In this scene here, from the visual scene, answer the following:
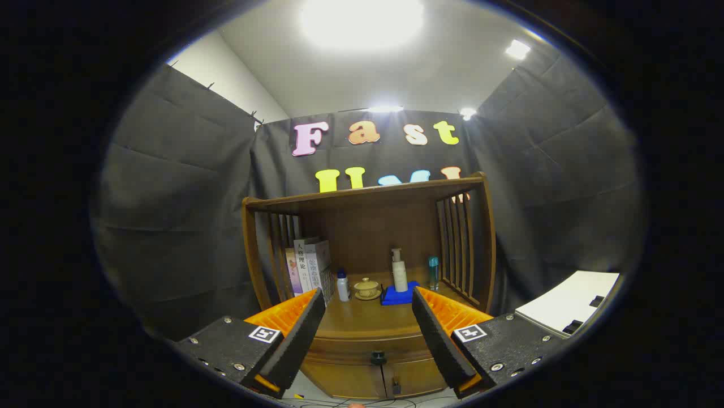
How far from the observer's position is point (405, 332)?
1.169 feet

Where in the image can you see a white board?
(571, 309)

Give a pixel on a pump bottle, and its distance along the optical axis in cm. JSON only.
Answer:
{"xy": [399, 271], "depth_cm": 64.4}

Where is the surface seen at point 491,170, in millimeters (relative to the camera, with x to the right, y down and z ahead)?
(932, -353, 1124)

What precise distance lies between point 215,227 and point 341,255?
30.00 inches

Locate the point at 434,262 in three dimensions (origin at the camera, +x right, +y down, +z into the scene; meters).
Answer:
(0.250, 0.213, 0.629)

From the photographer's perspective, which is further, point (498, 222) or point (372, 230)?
point (498, 222)

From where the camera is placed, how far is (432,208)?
2.451ft

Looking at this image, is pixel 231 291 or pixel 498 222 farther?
pixel 498 222

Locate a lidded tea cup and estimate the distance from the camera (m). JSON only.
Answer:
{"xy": [366, 288], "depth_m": 0.602}

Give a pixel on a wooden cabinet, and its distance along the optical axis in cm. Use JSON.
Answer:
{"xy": [367, 226], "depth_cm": 74.8}

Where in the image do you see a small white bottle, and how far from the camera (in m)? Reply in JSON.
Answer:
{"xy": [342, 285], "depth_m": 0.600}

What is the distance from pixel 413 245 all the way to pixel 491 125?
1257 millimetres

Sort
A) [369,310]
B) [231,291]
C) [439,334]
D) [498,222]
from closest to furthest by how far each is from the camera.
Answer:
[439,334] → [369,310] → [231,291] → [498,222]

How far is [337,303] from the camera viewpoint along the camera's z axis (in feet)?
1.876

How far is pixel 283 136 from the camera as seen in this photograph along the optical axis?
4.428ft

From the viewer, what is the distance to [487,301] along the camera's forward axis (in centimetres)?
32.4

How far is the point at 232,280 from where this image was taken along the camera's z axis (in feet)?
2.525

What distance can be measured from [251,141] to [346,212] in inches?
49.77

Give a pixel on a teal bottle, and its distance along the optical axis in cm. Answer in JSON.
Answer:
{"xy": [432, 272], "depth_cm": 63.1}

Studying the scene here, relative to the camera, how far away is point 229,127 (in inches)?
39.36

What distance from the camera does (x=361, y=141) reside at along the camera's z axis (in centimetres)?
136.8

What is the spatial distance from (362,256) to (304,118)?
146.1cm
